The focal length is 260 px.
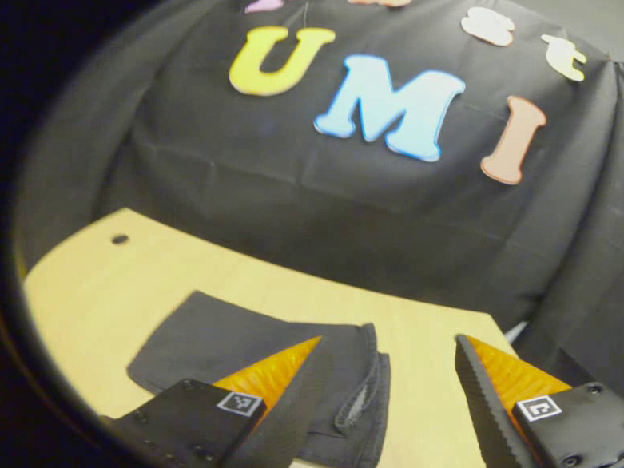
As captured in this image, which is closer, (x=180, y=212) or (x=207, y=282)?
(x=207, y=282)

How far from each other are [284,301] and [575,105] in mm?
1230

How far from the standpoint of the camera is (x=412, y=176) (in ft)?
2.286

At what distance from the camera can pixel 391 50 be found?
1.904 feet

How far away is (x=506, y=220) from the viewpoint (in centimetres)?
65.4

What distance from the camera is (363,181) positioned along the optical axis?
0.735 metres

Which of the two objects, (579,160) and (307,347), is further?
(579,160)

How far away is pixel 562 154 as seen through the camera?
0.515 m

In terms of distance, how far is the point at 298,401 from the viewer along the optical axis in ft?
0.262

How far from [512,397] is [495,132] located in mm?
840

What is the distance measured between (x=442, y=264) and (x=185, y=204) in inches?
37.82

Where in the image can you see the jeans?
(240,344)

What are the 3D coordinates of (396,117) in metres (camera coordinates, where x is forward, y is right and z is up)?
(0.655, 0.226, 0.395)

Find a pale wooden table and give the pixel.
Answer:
(144,279)

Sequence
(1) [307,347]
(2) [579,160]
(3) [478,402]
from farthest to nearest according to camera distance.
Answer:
(2) [579,160] > (1) [307,347] > (3) [478,402]

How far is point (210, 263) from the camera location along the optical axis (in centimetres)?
64.6

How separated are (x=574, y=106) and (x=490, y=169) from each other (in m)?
0.527

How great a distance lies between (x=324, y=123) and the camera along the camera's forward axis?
70.9 centimetres

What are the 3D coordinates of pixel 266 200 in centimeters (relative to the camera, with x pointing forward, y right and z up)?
(81.9, -15.2, 11.9)
